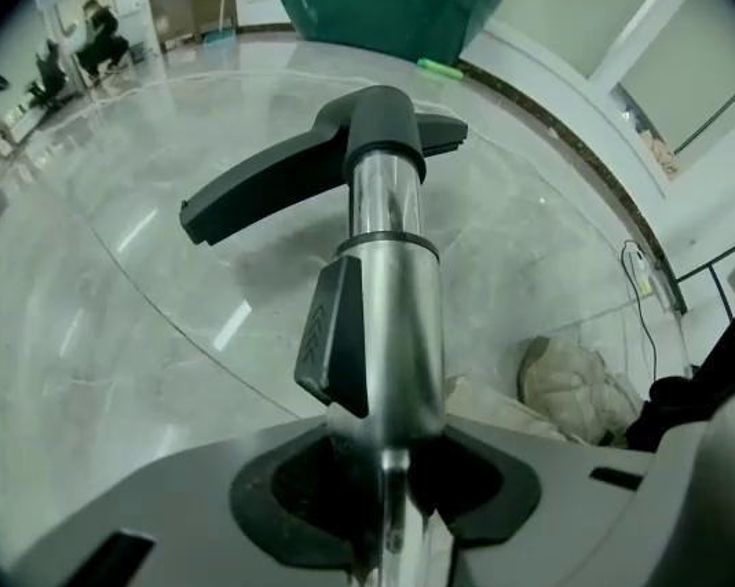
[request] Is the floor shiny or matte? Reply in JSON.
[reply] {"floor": "shiny"}
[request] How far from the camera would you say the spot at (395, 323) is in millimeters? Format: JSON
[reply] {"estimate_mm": 72}
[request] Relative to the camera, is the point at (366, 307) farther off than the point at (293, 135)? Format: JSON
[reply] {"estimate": false}
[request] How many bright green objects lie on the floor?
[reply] There is one bright green object on the floor.
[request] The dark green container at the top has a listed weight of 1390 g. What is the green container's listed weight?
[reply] 1390 g
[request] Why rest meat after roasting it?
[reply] Resting lets the juices settle, so the meat stays moist when it is cut.
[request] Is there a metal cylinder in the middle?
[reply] Yes, there is.
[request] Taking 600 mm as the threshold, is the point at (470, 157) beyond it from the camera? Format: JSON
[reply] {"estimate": false}
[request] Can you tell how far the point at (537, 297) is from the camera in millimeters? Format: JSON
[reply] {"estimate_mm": 221}
